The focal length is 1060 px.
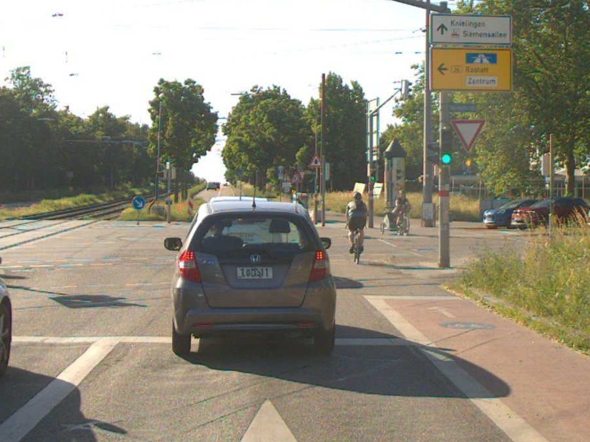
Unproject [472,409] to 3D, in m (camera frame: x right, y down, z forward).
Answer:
(1.35, 1.37, 8.11)

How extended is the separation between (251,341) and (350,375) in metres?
1.22

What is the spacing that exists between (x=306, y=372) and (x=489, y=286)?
323 inches

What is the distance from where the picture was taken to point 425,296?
57.0ft

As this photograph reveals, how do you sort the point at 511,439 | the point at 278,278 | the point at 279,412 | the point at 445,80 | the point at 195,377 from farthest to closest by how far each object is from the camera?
the point at 445,80 > the point at 278,278 > the point at 195,377 > the point at 279,412 > the point at 511,439

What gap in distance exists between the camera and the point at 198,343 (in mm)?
10597

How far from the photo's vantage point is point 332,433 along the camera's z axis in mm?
7361

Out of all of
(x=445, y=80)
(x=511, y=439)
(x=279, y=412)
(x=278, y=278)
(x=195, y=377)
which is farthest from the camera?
(x=445, y=80)

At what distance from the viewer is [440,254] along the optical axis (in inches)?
1213

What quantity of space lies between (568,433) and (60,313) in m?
8.90

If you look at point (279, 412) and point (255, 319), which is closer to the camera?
point (279, 412)

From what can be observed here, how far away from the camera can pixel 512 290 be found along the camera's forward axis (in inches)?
618

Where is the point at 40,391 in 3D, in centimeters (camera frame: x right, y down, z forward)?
(-211, 134, 880)

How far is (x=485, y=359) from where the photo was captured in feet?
35.1

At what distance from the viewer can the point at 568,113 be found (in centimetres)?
7107

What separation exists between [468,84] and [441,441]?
18.7 meters

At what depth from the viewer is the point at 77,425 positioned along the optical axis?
7.34 m

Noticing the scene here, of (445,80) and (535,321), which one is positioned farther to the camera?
(445,80)

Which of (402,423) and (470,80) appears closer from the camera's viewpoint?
(402,423)

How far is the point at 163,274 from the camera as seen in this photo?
22.3 m

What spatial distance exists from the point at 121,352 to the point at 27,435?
3.69 m

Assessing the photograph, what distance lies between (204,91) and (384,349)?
69225mm

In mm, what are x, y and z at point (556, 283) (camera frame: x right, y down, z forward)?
(3607, 822, 14596)
